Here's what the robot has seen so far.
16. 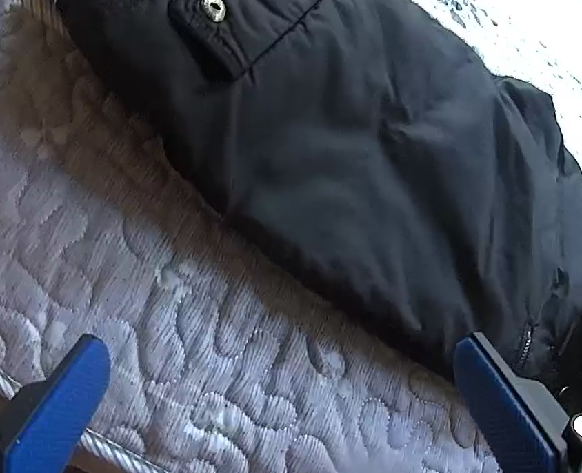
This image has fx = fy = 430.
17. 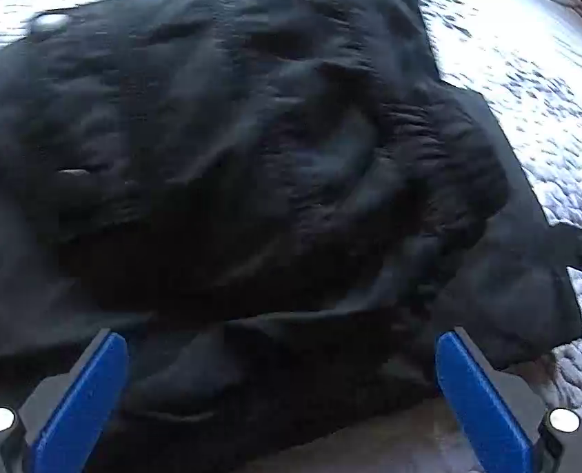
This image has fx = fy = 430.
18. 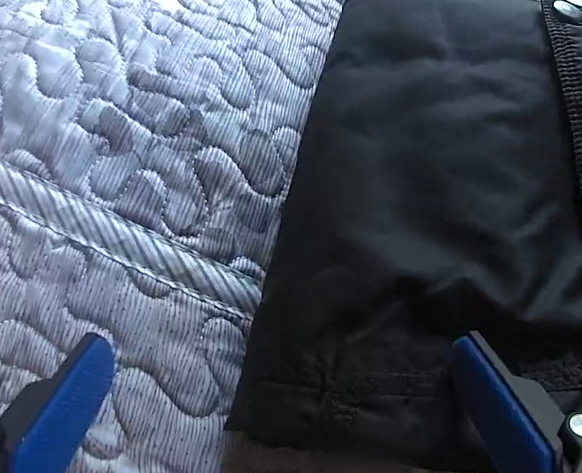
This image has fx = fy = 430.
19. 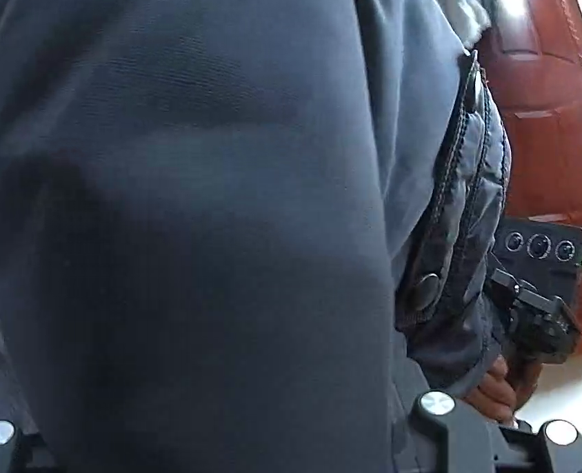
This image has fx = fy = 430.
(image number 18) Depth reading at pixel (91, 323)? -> 5.5 in.
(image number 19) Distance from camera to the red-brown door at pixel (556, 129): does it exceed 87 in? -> No.
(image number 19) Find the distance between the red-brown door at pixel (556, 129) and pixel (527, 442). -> 57.9 in.
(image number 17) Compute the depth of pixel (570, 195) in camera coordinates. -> 15.4 in.
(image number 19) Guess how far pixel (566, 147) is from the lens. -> 46.9 in.
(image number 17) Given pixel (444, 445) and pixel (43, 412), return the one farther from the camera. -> Pixel (444, 445).
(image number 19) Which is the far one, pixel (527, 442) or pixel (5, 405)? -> Pixel (5, 405).
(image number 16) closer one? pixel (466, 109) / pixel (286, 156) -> Pixel (286, 156).
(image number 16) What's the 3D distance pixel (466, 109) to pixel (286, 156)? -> 5.1 in.
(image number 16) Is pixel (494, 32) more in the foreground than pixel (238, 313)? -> No.
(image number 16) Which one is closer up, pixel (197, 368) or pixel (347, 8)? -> Pixel (197, 368).
